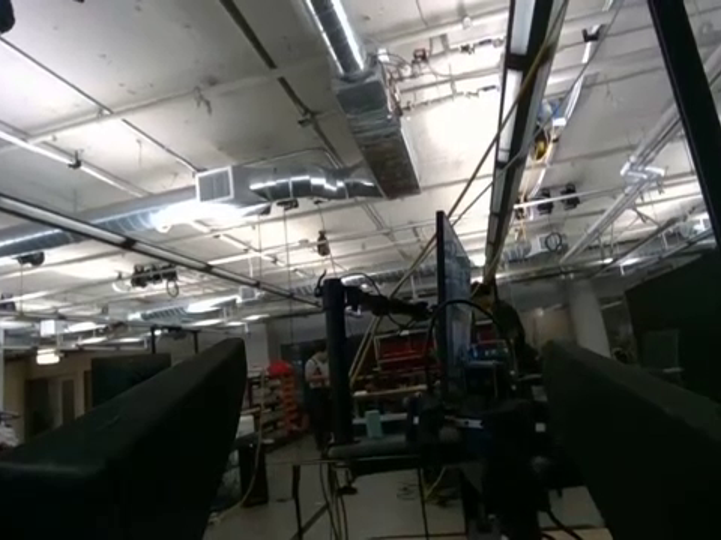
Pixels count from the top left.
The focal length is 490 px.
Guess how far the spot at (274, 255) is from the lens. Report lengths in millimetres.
The spot at (274, 255) sits about 5085 mm away.
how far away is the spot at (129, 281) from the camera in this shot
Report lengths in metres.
It's about 4.654 m away.
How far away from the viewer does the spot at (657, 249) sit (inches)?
187.5 in or so.
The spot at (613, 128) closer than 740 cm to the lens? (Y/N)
Y
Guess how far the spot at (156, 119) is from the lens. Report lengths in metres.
That's 3.144 m.
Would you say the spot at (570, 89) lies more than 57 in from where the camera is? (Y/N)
Y
